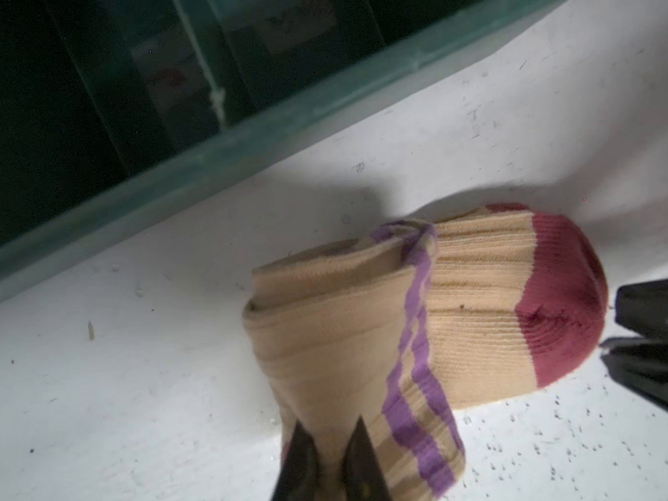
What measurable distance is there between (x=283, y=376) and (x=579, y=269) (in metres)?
0.119

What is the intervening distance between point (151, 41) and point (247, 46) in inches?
1.53

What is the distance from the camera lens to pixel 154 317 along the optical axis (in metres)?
0.145

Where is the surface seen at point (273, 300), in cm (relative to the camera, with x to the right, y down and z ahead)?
(-1.6, 1.2, 8.6)

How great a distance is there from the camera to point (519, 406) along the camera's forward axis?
6.10 inches

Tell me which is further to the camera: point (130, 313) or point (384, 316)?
point (130, 313)

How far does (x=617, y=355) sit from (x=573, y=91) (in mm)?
97

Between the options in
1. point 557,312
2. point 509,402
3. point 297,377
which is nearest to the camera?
point 297,377

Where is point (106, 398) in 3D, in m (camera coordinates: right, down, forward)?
(-0.105, 0.063, 0.150)

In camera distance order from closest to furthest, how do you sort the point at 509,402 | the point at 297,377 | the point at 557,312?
the point at 297,377, the point at 557,312, the point at 509,402

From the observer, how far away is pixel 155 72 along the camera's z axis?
5.11 inches

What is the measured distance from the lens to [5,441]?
0.152 metres

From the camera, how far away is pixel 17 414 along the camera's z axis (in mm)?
151

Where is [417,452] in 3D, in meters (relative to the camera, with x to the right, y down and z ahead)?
(0.026, 0.059, 0.105)

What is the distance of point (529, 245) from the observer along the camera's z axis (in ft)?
0.422

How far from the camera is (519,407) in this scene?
155mm

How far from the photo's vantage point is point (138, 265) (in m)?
0.142

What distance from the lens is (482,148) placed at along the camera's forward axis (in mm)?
137

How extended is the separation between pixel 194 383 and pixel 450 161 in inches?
5.74

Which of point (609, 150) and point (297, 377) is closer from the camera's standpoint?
point (297, 377)

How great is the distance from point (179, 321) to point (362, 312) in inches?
3.92

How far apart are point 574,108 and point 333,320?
0.133m

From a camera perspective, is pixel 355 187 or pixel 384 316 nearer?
pixel 384 316
